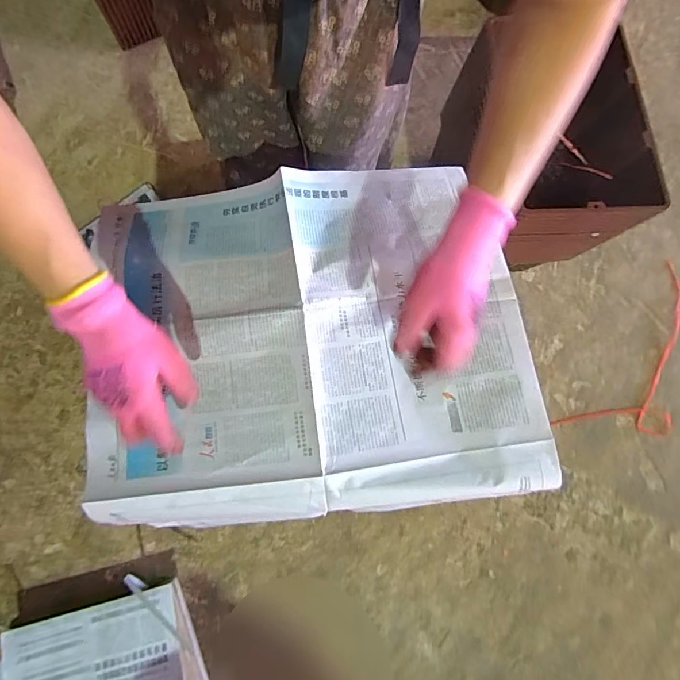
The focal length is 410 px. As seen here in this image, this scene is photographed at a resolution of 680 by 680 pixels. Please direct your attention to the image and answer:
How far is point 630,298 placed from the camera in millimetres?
1424

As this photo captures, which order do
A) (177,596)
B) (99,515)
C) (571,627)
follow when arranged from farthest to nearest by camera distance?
(571,627)
(177,596)
(99,515)

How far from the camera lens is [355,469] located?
0.487 meters

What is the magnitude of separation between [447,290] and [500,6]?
165.8 cm

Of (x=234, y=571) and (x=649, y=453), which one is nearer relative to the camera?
(x=234, y=571)

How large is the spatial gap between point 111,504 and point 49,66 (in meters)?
1.692

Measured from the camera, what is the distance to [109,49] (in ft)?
4.598

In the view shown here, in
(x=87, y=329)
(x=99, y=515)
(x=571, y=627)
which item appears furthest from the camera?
(x=571, y=627)

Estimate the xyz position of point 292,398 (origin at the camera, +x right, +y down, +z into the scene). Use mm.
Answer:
(-57, 66, 486)

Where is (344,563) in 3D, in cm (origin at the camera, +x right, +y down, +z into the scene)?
(0.5, 60.4, 119.0)

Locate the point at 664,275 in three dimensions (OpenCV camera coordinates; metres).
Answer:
(1.119, -0.235, 1.470)

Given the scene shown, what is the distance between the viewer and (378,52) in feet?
1.680

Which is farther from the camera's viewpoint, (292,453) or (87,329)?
(292,453)

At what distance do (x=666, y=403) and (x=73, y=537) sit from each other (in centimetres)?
179.7

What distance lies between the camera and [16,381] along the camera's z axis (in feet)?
3.915

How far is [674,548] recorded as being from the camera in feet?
4.316

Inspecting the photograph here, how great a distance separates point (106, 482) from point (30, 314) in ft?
3.461

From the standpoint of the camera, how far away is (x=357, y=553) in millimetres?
1199

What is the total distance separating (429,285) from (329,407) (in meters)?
0.202

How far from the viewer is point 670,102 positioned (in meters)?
1.693

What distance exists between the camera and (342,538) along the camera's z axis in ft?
3.957

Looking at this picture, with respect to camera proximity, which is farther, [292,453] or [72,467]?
[72,467]

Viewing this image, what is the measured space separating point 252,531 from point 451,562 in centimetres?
56.1
